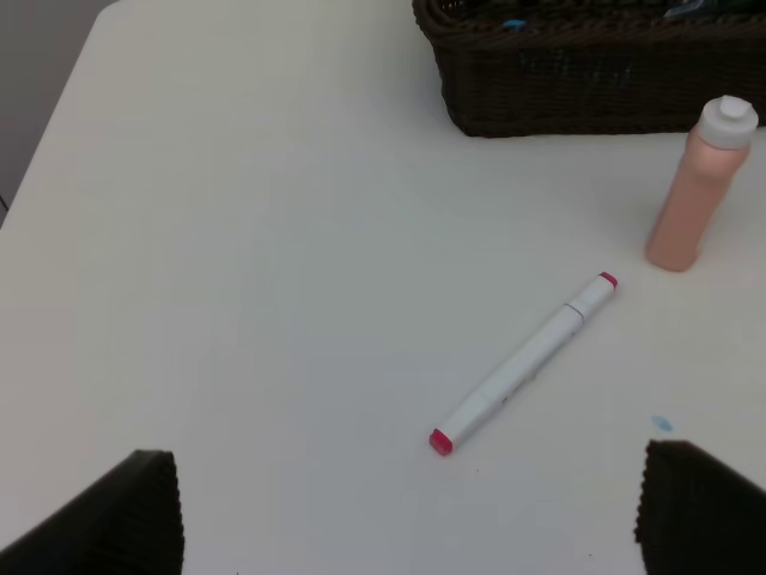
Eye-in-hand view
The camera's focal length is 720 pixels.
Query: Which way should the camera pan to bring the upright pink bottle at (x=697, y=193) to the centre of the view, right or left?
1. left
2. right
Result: 2
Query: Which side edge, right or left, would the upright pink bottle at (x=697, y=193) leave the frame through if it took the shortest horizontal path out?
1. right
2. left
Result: 1
